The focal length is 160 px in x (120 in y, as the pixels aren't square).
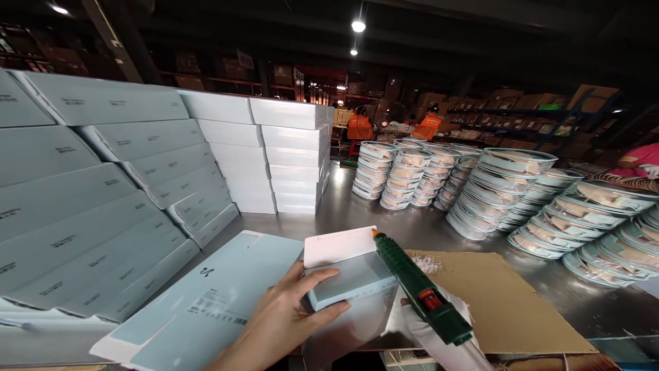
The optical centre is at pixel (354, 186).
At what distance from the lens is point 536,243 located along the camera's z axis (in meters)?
0.53

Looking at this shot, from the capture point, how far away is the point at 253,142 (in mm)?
403

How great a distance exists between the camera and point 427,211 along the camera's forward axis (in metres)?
0.77

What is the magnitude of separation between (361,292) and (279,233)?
0.55 meters

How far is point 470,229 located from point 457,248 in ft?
0.34

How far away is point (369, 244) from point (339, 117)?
13.592ft

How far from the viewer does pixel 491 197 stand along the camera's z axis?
1.617ft

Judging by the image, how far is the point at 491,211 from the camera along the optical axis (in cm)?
51.2

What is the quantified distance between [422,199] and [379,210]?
210 mm

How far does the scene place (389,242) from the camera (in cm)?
25.4

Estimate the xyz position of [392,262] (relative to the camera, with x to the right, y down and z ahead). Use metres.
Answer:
(0.054, 0.141, 0.230)

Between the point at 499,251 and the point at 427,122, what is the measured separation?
134.32 inches

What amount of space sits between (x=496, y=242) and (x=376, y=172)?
0.60 meters

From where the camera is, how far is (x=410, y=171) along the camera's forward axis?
0.60m

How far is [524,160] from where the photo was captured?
0.41 meters

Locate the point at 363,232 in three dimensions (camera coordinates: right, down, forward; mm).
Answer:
(18, 109, 295)

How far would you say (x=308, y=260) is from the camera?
245mm

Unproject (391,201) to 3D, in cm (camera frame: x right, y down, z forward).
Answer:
(16.2, 8.3, 70.0)
